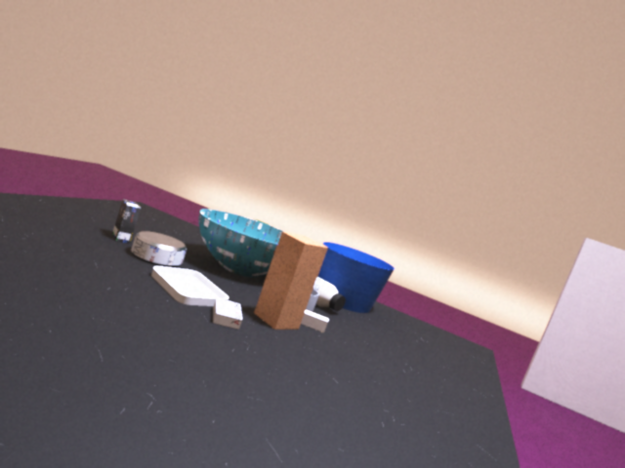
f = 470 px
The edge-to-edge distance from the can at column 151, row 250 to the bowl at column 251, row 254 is 1.6 inches.
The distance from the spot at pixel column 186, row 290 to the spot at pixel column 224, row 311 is 3.9 inches.
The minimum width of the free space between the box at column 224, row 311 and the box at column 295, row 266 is 1.3 inches.
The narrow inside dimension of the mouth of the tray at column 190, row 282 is 3.0 inches.
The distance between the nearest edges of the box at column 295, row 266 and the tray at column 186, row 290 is 1.7 inches.
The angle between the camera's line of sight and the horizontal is 7 deg.
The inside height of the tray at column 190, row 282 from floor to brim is 0.4 inches.
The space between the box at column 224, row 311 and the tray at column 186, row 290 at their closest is 0.2 inches.
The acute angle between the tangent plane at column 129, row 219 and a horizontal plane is 90 deg.
